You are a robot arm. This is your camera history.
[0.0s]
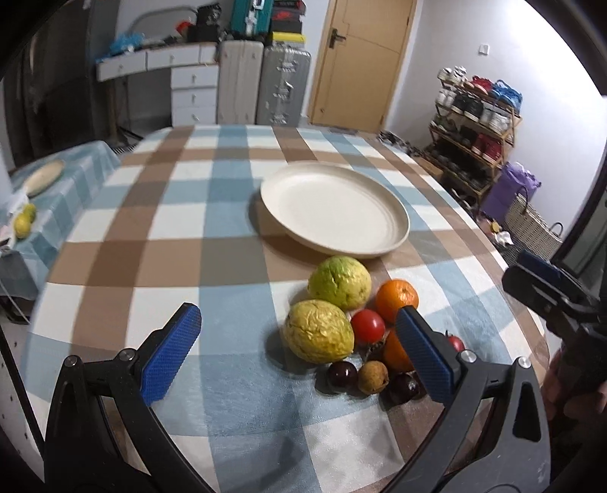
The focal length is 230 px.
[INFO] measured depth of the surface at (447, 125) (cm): 138
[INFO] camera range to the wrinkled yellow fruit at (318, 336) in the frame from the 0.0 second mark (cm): 14
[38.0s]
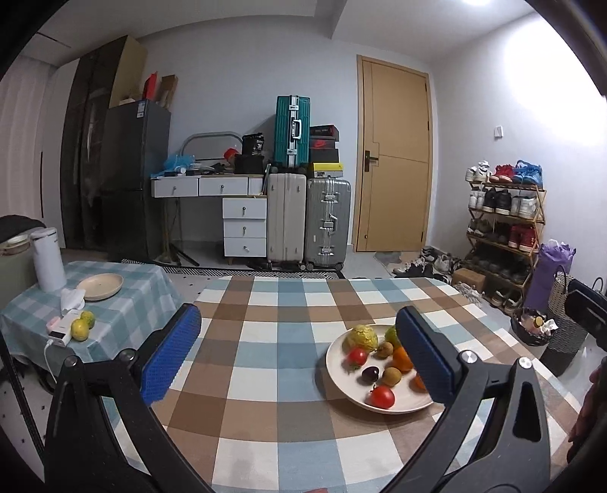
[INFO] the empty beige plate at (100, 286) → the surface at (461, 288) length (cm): 197
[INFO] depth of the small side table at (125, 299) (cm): 58
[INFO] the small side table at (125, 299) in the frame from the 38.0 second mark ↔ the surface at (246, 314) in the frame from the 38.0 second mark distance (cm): 46
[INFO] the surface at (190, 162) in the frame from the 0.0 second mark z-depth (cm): 36
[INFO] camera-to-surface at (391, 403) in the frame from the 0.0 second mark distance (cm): 14
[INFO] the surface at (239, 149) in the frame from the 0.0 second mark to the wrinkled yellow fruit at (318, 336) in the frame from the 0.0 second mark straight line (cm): 39
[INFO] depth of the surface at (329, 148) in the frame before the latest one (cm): 50
